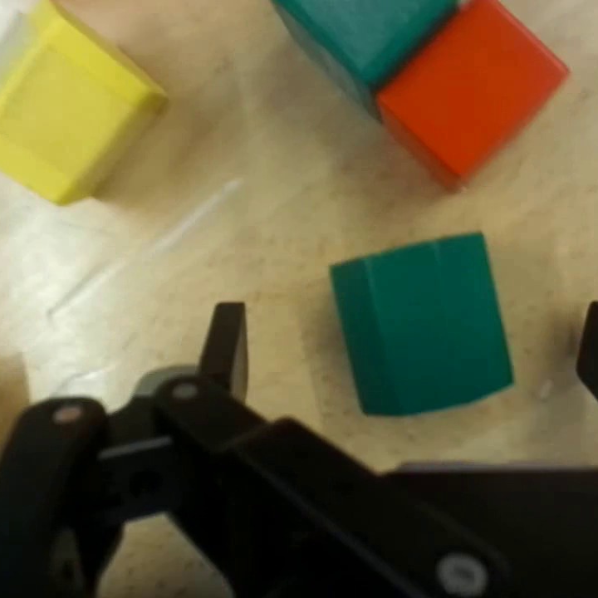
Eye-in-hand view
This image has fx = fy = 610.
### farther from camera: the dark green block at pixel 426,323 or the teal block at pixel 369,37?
dark green block

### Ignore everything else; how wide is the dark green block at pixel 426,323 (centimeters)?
4.1

